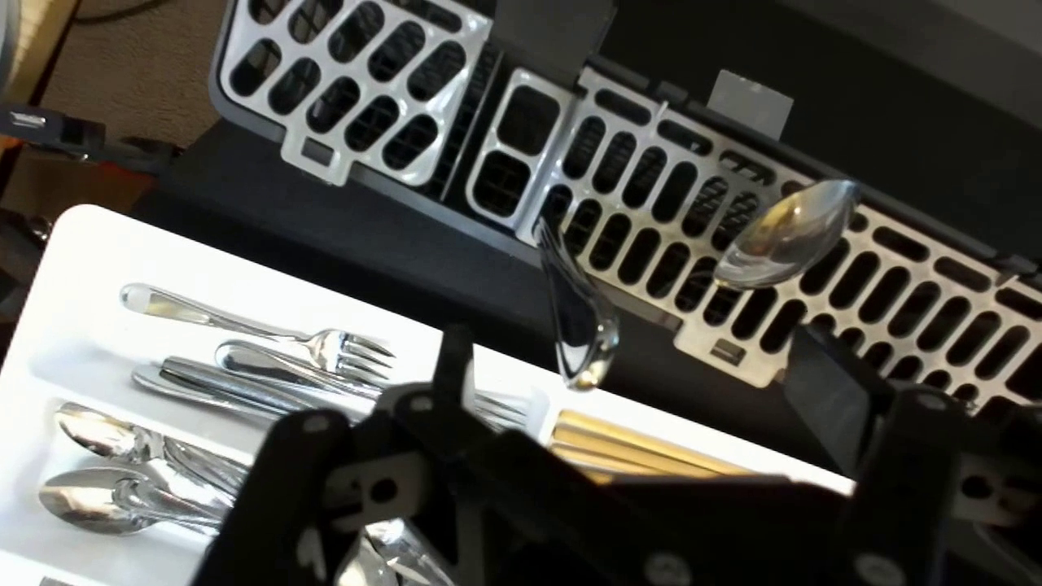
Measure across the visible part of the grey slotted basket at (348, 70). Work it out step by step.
Physical size ≈ 9.2 cm
Opposite edges: (223, 92), (464, 92)
Size in pixels = 464 - 223 = 241 px
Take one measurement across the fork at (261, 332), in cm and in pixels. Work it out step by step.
Physical size ≈ 16.2 cm
Opposite edges: (120, 299), (389, 363)
Size in pixels = √((389 - 120)² + (363 - 299)²) = 277 px
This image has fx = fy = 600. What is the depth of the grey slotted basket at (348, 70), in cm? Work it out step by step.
Distance = focal length · physical size / size in pixels = 600 · 9.2 / 241 = 22.9 cm
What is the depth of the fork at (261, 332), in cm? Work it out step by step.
Distance = focal length · physical size / size in pixels = 600 · 16.2 / 277 = 35.1 cm
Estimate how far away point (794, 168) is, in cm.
21.1
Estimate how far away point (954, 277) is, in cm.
21.6
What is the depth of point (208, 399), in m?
0.341
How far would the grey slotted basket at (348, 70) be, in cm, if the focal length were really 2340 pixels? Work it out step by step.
Distance = focal length · physical size / size in pixels = 2340 · 9.2 / 241 = 89.3 cm
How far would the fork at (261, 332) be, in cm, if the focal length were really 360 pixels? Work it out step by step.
Distance = focal length · physical size / size in pixels = 360 · 16.2 / 277 = 21.1 cm
